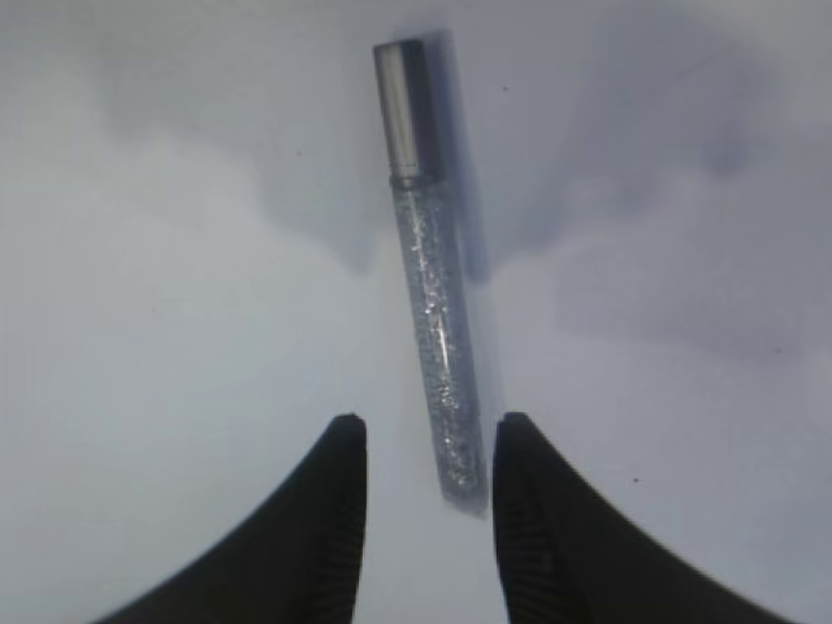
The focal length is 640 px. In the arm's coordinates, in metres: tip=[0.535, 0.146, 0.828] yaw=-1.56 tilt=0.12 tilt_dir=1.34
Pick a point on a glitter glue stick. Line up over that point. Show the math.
Glitter glue stick: pixel (429, 285)
Where the gripper would land: (448, 346)
Error right in the picture ≈ -0.005 m
Error up in the picture ≈ 0.017 m
Picture right, in the arm's axes = (cos(yaw), sin(yaw)) = (cos(-1.56), sin(-1.56)) = (0.011, -1.000)
Picture up, in the arm's axes = (-sin(yaw), cos(yaw)) = (1.000, 0.011)
Move = error right · picture right + error up · picture up = -0.005 · (0.011, -1.000) + 0.017 · (1.000, 0.011) = (0.017, 0.005) m
New position = tip + move = (0.535, 0.146) + (0.017, 0.005) = (0.552, 0.151) m
Distance to move = √(0.017² + 0.005²) = 0.018 m
Lined up to begin with (within 0.02 m)? 0.018 < 0.02, so yes
